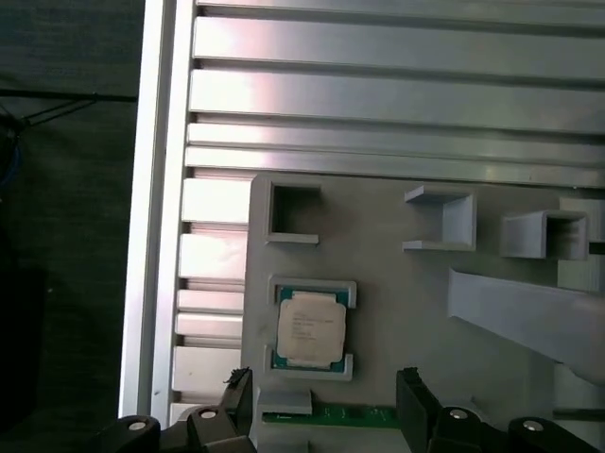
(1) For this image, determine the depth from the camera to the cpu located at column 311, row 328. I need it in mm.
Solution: 243
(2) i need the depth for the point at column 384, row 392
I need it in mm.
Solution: 256
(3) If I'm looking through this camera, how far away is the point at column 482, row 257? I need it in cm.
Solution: 26.1
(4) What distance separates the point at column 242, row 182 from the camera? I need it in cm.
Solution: 26.8
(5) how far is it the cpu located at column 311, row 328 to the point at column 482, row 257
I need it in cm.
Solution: 13.0
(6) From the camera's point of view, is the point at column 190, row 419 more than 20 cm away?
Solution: No.
